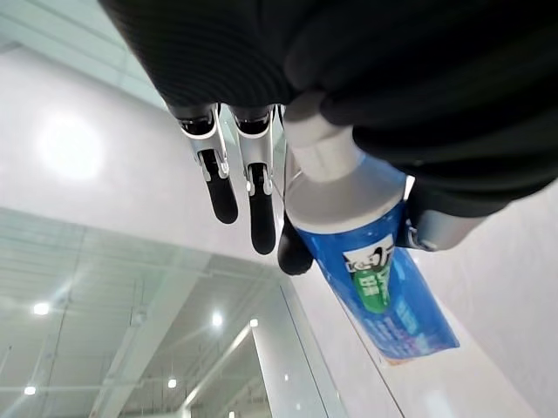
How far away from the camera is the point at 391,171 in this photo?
0.306 ft

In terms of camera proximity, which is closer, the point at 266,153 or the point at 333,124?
the point at 333,124

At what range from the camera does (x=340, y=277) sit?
0.121 m

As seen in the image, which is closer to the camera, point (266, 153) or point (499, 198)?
point (499, 198)

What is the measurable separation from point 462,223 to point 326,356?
4.987 ft

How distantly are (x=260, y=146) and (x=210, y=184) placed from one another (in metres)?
0.040

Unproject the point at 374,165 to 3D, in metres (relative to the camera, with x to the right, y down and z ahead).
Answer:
(0.031, -0.020, 0.094)

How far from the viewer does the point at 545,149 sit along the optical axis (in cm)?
5.0

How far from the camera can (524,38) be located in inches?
1.57

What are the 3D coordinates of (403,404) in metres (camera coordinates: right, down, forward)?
(0.450, 0.690, 1.050)

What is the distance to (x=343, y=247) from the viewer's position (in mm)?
104

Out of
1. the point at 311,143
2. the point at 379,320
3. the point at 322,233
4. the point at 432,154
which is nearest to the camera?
the point at 432,154

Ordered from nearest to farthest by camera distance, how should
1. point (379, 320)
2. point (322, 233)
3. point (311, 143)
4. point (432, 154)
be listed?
1. point (432, 154)
2. point (311, 143)
3. point (322, 233)
4. point (379, 320)

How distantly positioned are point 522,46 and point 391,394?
1.348 metres

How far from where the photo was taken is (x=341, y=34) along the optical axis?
4.6 centimetres

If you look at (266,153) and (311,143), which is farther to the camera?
(266,153)

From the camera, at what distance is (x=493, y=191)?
0.063 metres

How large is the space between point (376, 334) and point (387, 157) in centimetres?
11.9

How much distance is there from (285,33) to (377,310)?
0.124m

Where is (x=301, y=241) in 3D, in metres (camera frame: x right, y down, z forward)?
(0.007, 0.008, 0.124)

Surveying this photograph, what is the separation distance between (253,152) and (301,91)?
79 mm

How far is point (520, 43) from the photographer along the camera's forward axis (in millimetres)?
40

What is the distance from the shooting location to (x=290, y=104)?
0.077 meters
